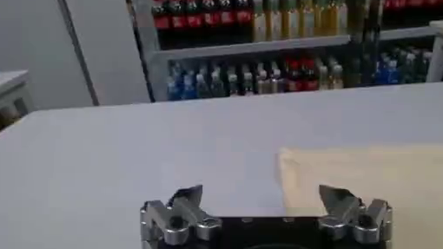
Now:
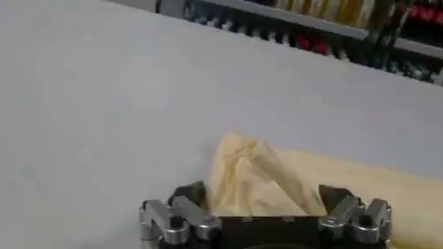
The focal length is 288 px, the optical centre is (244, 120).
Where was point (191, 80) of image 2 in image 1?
[217, 171]
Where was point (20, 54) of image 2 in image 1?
[52, 203]
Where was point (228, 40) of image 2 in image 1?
[231, 106]
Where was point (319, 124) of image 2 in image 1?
[354, 177]
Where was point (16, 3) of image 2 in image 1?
[29, 140]
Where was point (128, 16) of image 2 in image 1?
[132, 115]
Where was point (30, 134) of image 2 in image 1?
out of view
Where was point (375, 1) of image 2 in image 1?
[347, 5]
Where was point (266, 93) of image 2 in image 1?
[291, 158]
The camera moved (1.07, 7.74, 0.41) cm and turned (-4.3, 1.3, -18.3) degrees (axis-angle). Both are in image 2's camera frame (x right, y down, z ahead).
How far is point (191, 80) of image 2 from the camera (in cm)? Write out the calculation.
Match in image 1: (217, 171)
Lens distortion: small
With the camera's turn undone = (217, 171) rotated by (4.3, -1.3, 18.3) degrees = (200, 137)
Parallax in y = 137 - 80 = 57 px
Pixels from centre = 137 - 120 = 17 px
Depth = (focal length · move down - pixels from centre · move ahead) / parallax = (288 · 7.74 - 17 · 0.41) / 57 = (2229.12 - 6.97) / 57 = 2222.15 / 57 = 39.0 cm
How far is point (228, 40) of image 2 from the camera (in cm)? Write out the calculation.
Match in image 1: (231, 106)
Lens distortion: small
With the camera's turn undone = (231, 106) rotated by (4.3, -1.3, 18.3) degrees = (233, 80)
Parallax in y = 80 - 40 = 40 px
Pixels from centre = 80 - 120 = -40 px
Depth = (focal length · move down - pixels from centre · move ahead) / parallax = (288 · 7.74 - (-40) · 0.41) / 40 = (2229.12 - (-16.4)) / 40 = 2245.52 / 40 = 56.1 cm
